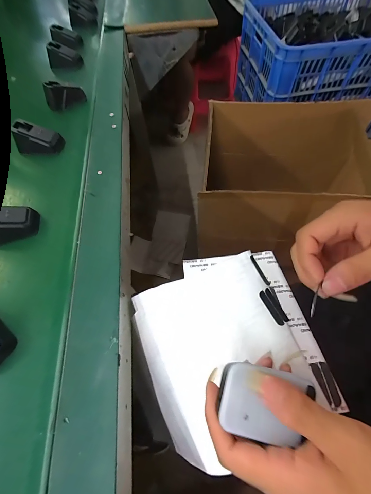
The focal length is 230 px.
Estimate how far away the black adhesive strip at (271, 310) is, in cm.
23.9
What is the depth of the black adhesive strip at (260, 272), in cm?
26.2
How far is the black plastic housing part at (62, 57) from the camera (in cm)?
52.2
